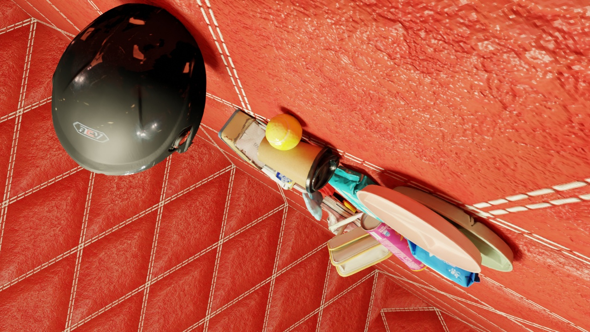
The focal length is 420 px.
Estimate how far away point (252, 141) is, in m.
1.019
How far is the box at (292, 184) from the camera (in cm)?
114.8
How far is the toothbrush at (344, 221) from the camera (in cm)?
114.9
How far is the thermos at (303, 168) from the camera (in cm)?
80.7
